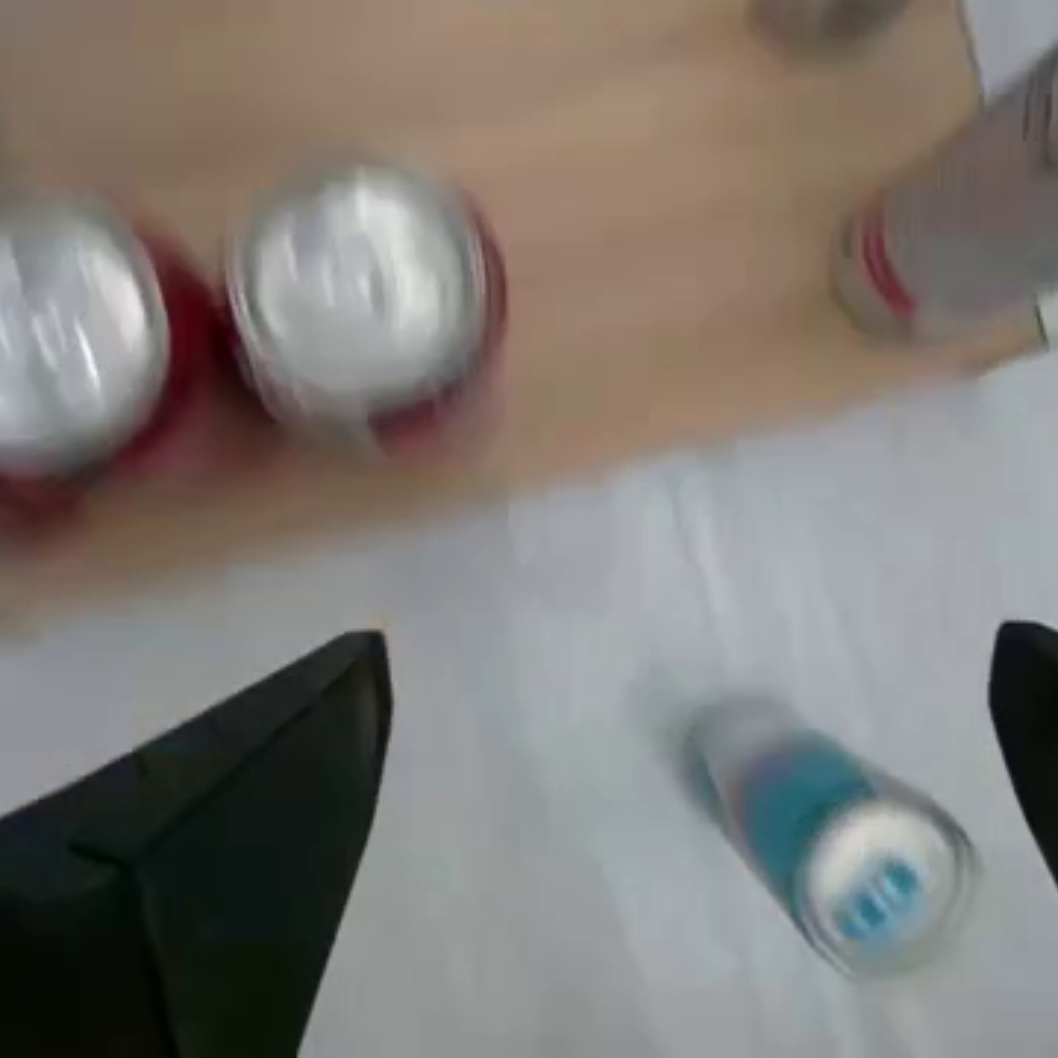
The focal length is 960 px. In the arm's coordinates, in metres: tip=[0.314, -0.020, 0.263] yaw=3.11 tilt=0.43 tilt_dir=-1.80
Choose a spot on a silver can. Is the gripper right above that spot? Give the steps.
Silver can: at (362, 277)
Going straight down, the gripper lands at: (562, 615)
Gap right in the picture: about -0.053 m
Gap up in the picture: about 0.078 m
Picture right, in the arm's axes = (cos(yaw), sin(yaw)) = (cos(3.11), sin(3.11)) = (-1.000, 0.032)
Picture up, in the arm's axes = (-sin(yaw), cos(yaw)) = (-0.032, -1.000)
Move = gap right * picture right + gap up * picture up = -0.053 * (-1.000, 0.032) + 0.078 * (-0.032, -1.000) = (0.051, -0.080) m
New position = tip + move = (0.314, -0.020) + (0.051, -0.080) = (0.365, -0.100) m
Distance to move = sqrt(0.051^2 + (-0.080)^2) = 0.095 m
Lined up (within 0.02 m)? 0.095 >= 0.02, so no
